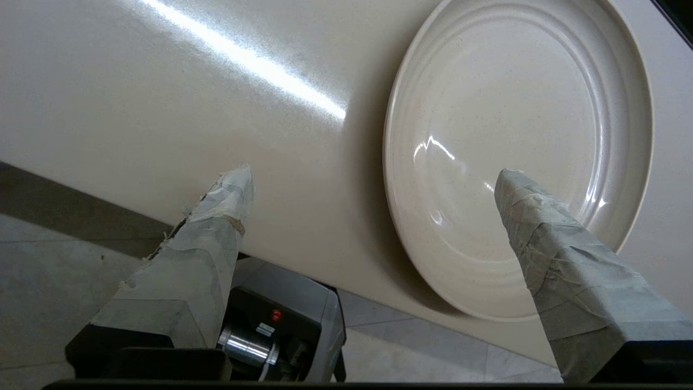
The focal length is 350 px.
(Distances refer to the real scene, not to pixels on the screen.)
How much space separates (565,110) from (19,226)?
1.15m

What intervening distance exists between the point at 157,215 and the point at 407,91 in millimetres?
129

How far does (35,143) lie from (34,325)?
1084 mm

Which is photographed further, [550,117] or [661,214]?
[661,214]

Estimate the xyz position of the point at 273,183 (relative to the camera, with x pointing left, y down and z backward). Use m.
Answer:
(0.036, -0.008, -0.169)

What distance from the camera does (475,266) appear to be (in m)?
0.21

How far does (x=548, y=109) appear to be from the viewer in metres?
0.23

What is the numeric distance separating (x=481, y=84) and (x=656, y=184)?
7.88 inches

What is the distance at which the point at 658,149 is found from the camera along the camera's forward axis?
0.28m

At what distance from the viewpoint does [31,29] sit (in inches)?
5.11

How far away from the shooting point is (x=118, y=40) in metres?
0.14

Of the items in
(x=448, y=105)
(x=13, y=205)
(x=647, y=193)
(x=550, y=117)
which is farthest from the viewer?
(x=13, y=205)

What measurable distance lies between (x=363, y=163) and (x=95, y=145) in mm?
118

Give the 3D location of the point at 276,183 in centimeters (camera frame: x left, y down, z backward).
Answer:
(3.4, -0.8, -17.0)

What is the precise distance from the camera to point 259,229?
169 mm

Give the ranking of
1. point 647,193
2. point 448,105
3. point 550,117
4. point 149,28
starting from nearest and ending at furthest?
point 149,28, point 448,105, point 550,117, point 647,193

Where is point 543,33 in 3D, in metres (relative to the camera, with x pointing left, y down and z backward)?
(-0.120, -0.102, -0.215)

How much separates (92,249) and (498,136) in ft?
3.48

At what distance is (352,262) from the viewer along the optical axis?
0.19m

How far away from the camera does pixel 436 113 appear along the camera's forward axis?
0.624ft

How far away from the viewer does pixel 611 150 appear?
0.781ft

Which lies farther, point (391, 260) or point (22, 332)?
point (22, 332)

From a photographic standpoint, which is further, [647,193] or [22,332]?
[22,332]
